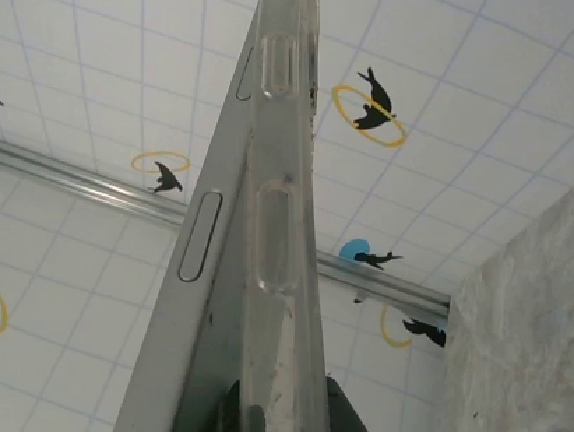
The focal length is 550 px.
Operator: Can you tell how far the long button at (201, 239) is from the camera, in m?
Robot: 0.094
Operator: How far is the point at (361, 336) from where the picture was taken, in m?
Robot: 0.870
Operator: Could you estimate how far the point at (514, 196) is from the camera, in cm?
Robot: 67.0
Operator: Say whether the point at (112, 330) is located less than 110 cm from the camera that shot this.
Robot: yes
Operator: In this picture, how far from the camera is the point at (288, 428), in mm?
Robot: 70
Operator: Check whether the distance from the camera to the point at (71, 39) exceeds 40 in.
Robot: no
